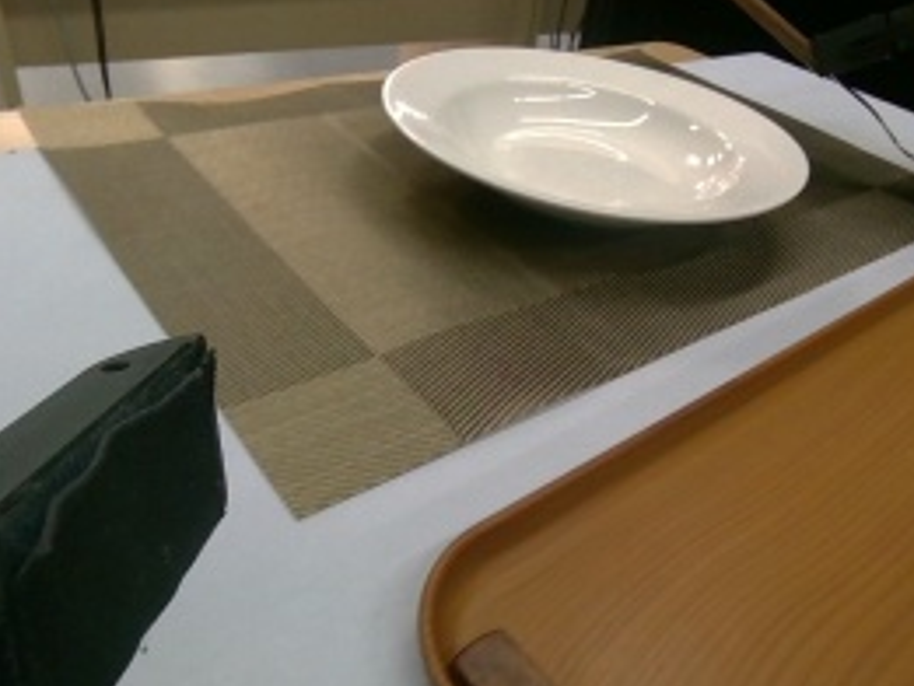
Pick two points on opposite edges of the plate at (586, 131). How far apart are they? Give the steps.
Real size ≈ 20.3 cm
Edge pixels: (387, 87), (795, 189)
Apparent size = √((795 - 387)² + (189 - 87)²) = 421 px
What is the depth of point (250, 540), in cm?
19.8
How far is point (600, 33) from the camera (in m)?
1.65
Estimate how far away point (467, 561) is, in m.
0.19
